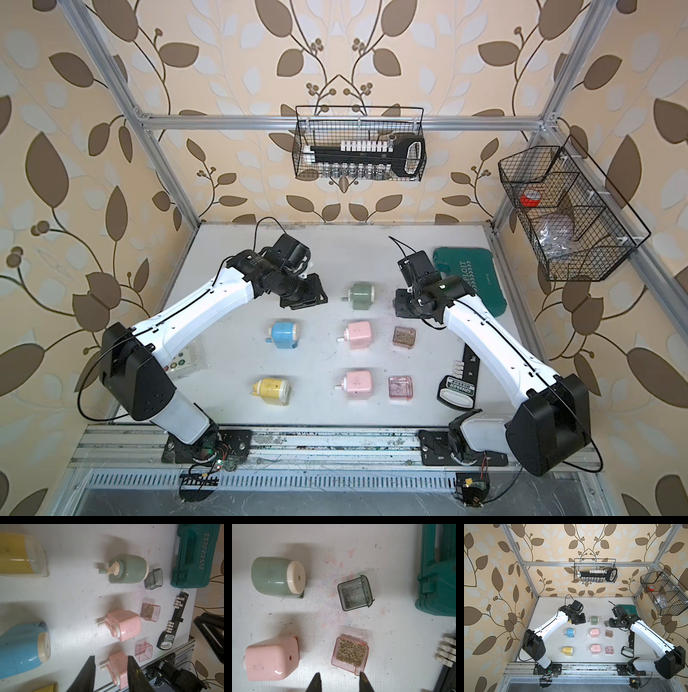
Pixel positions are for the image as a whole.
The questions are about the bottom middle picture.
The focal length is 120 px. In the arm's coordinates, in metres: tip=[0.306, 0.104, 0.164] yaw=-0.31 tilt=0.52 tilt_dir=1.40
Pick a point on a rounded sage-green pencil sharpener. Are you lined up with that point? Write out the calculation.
Rounded sage-green pencil sharpener: pixel (276, 577)
Spot straight below the gripper: (344, 643)
Offset right in the image ≈ -0.098 m
Offset up in the image ≈ 0.104 m
Image right, in the arm's axes = (cos(yaw), sin(yaw)) = (cos(-0.31), sin(-0.31)) = (0.952, -0.305)
Image up, in the arm's axes = (-sin(yaw), cos(yaw)) = (0.305, 0.952)
Move = offset right · image right + offset up · image up = -0.098 · (0.952, -0.305) + 0.104 · (0.305, 0.952) = (-0.062, 0.129) m
Target = tip + move = (0.306, 0.104) + (-0.062, 0.129) = (0.244, 0.233) m
Distance to move = √((-0.062)² + 0.129²) = 0.143 m
Lined up (within 0.02 m)? 0.143 ≥ 0.02, so no
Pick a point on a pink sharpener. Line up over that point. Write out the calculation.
Pink sharpener: pixel (272, 658)
Spot straight below the gripper: (344, 643)
Offset right in the image ≈ -0.108 m
Offset up in the image ≈ -0.009 m
Image right, in the arm's axes = (cos(yaw), sin(yaw)) = (cos(-0.31), sin(-0.31)) = (0.952, -0.305)
Image up, in the arm's axes = (-sin(yaw), cos(yaw)) = (0.305, 0.952)
Move = offset right · image right + offset up · image up = -0.108 · (0.952, -0.305) + (-0.009) · (0.305, 0.952) = (-0.106, 0.024) m
Target = tip + move = (0.306, 0.104) + (-0.106, 0.024) = (0.200, 0.128) m
Distance to move = √((-0.106)² + 0.024²) = 0.109 m
Lined up to begin with (within 0.02 m)? 0.109 ≥ 0.02, so no
